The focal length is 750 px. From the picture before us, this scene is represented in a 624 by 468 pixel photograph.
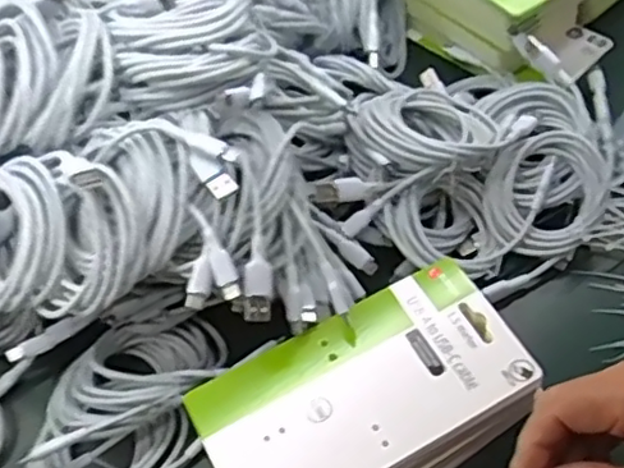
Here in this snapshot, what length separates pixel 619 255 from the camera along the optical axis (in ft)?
1.632

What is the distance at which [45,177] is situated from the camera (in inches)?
17.89

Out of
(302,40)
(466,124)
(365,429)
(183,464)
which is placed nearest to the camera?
(365,429)

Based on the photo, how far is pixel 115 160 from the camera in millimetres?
451

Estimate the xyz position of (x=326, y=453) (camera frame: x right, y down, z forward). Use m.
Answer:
(0.008, 0.118, 0.395)

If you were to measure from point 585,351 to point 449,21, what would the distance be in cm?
30.5

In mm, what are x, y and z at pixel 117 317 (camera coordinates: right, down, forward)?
(-122, 55, 497)

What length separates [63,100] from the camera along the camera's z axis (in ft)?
1.486

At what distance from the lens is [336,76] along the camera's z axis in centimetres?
57.7

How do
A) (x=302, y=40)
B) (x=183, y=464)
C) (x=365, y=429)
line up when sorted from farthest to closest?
(x=302, y=40)
(x=183, y=464)
(x=365, y=429)

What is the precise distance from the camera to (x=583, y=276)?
495 mm

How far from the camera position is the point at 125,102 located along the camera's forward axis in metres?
0.474

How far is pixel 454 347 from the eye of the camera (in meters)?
0.418

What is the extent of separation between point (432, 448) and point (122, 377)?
0.200 meters

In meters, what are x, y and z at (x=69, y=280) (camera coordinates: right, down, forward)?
(-0.136, 0.029, 0.452)

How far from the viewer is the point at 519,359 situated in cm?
40.3

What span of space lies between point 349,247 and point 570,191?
157 millimetres

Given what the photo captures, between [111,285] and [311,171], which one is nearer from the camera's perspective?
[111,285]

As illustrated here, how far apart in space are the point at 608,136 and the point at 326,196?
0.629 ft

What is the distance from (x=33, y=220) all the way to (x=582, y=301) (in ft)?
1.122

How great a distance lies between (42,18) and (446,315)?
298 millimetres

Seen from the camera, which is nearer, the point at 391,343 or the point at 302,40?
the point at 391,343

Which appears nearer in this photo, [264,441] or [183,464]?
[264,441]
